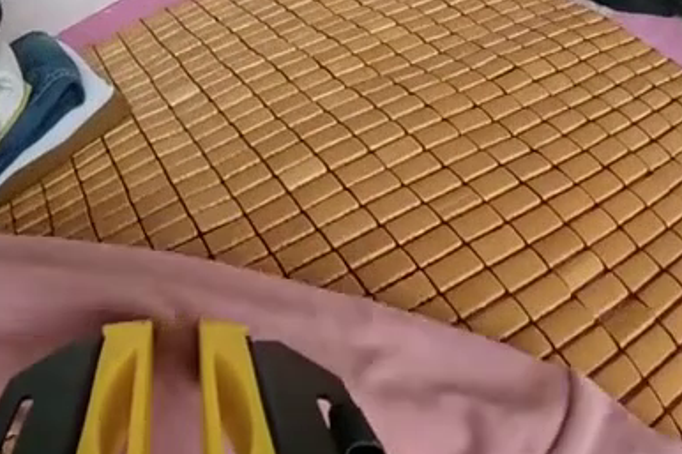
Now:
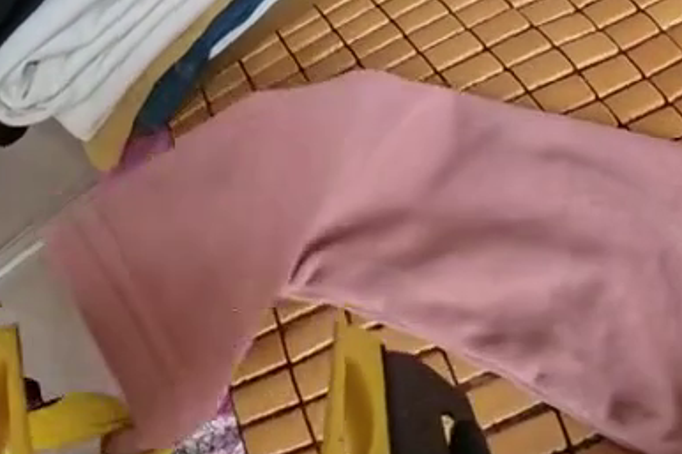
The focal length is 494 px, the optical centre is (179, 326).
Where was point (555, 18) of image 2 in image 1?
[201, 191]
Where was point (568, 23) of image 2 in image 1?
[209, 194]
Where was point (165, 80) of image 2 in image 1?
out of view
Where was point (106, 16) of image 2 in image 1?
out of view
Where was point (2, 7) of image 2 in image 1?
out of view
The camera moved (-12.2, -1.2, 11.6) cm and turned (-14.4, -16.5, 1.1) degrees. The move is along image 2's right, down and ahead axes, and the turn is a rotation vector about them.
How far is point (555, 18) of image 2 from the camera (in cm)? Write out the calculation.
Same point in image 1: (201, 191)
Lens distortion: too large to triangulate
Depth by eye ≈ 23.2 cm
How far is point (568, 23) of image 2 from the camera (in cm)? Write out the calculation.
Same point in image 1: (209, 194)
Lens distortion: too large to triangulate
Depth by eye ≈ 22.5 cm
